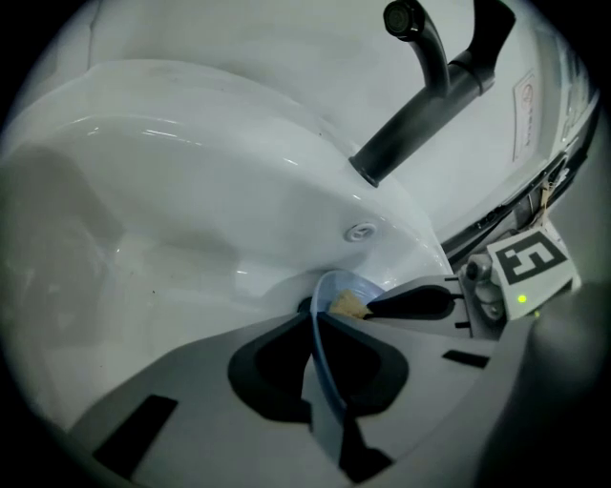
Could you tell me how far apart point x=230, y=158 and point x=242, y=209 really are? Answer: About 35mm
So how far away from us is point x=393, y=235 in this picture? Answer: About 161mm
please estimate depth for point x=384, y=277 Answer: About 255mm
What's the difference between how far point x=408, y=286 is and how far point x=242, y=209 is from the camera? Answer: About 56mm
